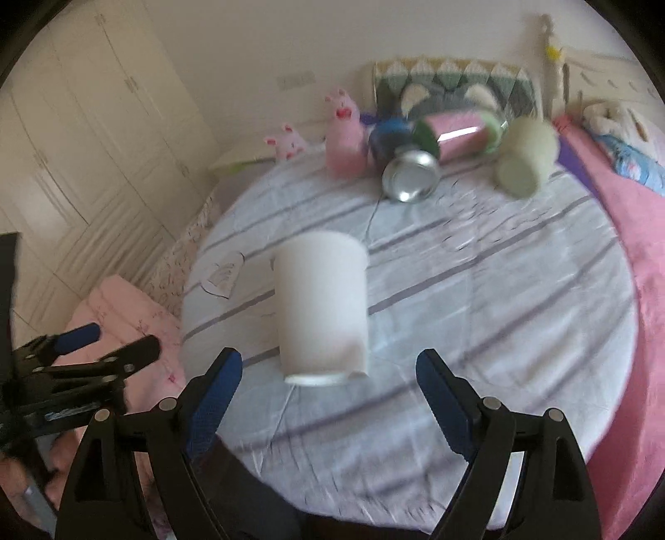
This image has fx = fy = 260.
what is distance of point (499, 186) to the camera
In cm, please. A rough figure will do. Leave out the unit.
24
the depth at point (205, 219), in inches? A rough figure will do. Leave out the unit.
53
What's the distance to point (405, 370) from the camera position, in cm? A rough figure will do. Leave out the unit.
17
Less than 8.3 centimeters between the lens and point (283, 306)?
No.
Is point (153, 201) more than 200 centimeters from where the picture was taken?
No.
